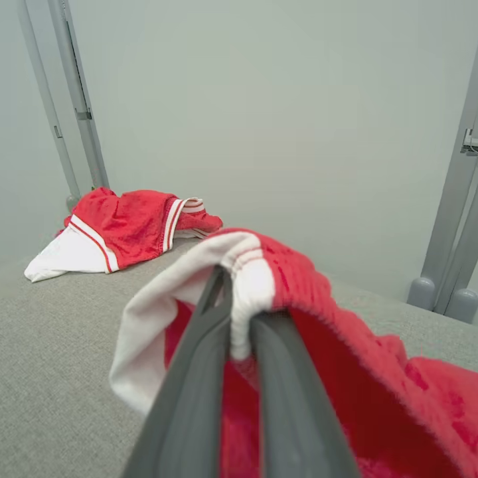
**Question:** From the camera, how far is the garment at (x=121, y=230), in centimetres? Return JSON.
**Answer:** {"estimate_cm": 45}

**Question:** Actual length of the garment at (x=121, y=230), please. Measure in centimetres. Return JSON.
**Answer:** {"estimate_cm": 25}

